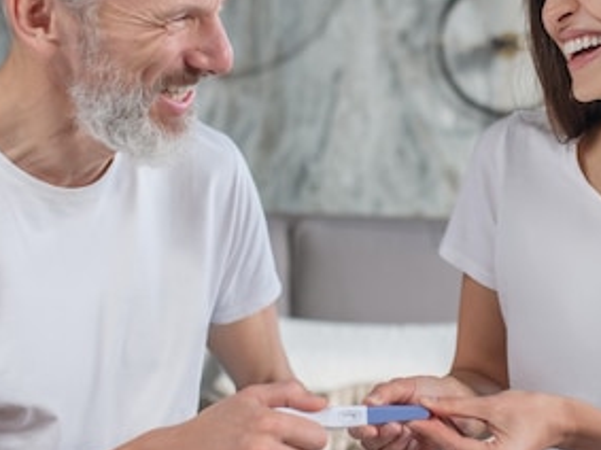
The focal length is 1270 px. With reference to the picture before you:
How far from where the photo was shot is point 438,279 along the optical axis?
11.3ft

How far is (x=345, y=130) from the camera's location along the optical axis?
375 centimetres

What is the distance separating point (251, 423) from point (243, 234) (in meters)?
0.50

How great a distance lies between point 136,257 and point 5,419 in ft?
0.73

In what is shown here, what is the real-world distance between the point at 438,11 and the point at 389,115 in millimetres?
339

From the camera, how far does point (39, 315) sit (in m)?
1.35

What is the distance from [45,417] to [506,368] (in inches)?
23.1

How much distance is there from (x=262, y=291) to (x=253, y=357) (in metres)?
0.09

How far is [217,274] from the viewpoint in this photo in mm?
1560

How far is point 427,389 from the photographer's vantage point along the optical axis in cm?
135

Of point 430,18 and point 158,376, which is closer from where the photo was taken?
point 158,376

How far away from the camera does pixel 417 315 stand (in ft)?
11.1

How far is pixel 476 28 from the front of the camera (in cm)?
371

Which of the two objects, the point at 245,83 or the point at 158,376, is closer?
the point at 158,376

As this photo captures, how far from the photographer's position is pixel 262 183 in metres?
3.77

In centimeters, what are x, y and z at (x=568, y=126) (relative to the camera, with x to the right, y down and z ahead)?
(33, -12, 155)

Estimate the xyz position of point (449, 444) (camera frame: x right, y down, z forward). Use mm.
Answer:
(143, 212, 1216)

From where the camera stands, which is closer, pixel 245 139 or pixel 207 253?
pixel 207 253

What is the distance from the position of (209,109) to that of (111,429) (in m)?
2.46

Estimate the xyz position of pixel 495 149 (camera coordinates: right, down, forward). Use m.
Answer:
(0.24, -0.09, 1.57)

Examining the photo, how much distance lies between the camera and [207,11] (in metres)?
1.43
